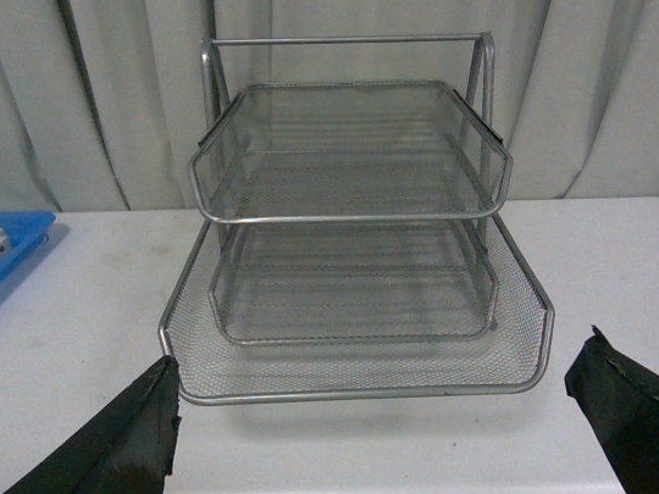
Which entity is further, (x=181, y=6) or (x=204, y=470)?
(x=181, y=6)

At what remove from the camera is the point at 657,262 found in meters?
0.59

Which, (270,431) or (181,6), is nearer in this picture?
(270,431)

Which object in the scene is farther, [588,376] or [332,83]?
[332,83]

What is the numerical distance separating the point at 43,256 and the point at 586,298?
667 mm

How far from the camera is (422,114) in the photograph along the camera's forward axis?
629mm

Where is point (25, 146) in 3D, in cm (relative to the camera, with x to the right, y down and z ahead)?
(-42.4, -13.9, 66.2)

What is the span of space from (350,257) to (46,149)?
1.461 ft

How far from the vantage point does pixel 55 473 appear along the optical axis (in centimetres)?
6.6

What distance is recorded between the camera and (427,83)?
1.983 feet

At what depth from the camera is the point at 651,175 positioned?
2.322 feet

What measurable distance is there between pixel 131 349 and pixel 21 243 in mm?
257

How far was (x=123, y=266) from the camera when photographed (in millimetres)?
605

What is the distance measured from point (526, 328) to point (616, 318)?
0.24 meters

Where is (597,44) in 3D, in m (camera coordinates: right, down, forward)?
(0.325, -0.246, 0.592)

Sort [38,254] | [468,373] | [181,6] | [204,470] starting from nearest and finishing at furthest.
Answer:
1. [468,373]
2. [204,470]
3. [181,6]
4. [38,254]

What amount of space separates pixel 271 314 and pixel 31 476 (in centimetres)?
45.7

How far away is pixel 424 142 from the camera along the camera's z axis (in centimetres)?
64.8

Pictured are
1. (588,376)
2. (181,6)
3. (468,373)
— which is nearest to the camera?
(588,376)

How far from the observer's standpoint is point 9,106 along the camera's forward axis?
62.7cm

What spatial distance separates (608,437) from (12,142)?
2.518 feet

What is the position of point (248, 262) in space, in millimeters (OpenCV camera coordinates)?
(-100, 20, 597)

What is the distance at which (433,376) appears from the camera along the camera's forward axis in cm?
32.0
